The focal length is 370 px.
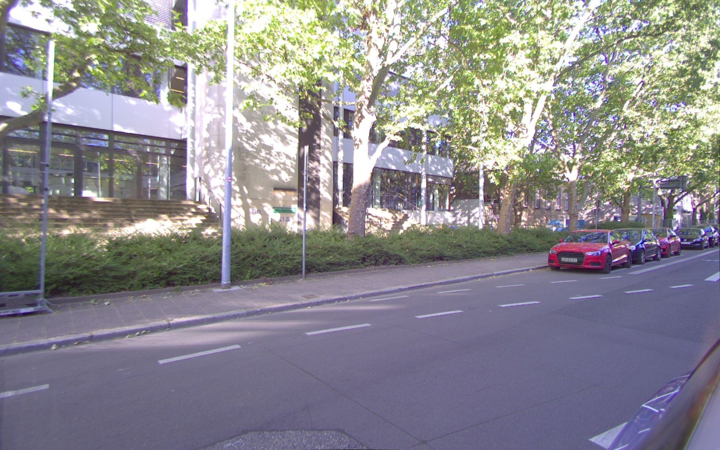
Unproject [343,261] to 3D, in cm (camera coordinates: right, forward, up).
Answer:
(-33, 1033, -109)

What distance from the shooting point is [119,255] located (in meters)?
8.01

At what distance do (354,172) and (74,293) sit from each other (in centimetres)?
739

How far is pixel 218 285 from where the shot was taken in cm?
803

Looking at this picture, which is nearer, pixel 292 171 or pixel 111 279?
pixel 111 279

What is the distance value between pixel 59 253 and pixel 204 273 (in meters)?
2.56

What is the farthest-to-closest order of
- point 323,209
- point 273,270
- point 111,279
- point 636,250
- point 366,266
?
1. point 323,209
2. point 636,250
3. point 366,266
4. point 273,270
5. point 111,279

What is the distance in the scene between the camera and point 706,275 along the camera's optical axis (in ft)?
36.2

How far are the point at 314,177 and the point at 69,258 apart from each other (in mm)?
13172

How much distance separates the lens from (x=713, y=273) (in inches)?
454

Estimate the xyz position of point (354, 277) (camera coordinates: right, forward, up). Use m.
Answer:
(-0.03, 9.60, -1.41)

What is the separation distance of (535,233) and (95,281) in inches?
769

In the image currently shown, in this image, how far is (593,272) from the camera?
11.8 metres

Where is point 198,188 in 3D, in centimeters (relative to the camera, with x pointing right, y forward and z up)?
(-692, 1651, 140)

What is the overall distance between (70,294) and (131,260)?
1.26 meters

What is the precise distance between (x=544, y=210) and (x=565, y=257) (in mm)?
45253

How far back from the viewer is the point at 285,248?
32.0ft

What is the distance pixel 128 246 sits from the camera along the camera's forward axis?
8.01 metres

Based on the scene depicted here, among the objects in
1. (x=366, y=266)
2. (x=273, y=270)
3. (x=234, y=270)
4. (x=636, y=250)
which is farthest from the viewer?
(x=636, y=250)

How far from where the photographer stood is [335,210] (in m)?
21.3

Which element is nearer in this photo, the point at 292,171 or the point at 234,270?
the point at 234,270

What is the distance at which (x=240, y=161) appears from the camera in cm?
1669

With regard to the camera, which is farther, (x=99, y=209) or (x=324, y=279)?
(x=99, y=209)
